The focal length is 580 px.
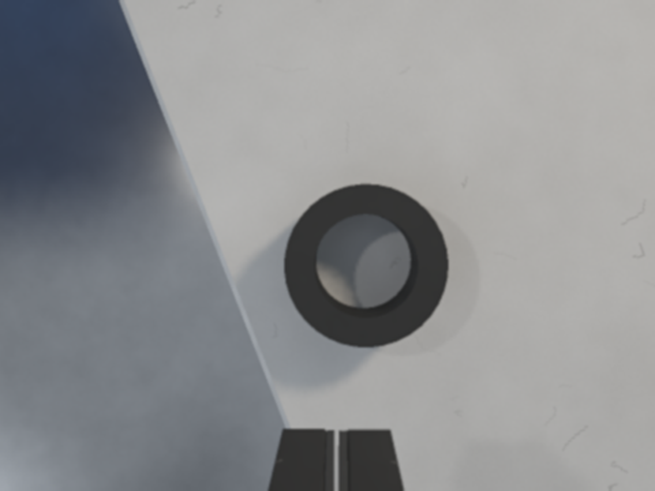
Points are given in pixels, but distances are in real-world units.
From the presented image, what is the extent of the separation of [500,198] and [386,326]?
0.059m

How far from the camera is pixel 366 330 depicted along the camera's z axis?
0.180 m

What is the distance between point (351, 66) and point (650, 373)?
5.75 inches

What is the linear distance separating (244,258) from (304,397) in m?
0.052

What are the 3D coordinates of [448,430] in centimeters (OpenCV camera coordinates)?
(4.2, 6.4, 20.1)

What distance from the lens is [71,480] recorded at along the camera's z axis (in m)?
0.956

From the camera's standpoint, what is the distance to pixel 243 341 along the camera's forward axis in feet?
3.078

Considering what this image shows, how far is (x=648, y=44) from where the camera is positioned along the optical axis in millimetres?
192

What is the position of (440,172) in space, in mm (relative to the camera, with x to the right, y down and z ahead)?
(38, -25, 196)

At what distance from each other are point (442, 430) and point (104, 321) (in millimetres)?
840

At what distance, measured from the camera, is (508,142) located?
195 mm

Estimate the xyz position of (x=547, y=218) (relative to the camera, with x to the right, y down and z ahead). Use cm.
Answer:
(7.4, -0.9, 19.6)

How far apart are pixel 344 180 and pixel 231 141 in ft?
0.132

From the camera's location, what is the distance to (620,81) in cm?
19.3

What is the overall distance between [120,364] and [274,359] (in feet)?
2.694

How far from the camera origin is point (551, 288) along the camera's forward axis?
19.8cm

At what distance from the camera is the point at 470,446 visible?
0.201 m

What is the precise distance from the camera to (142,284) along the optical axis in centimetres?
93.5
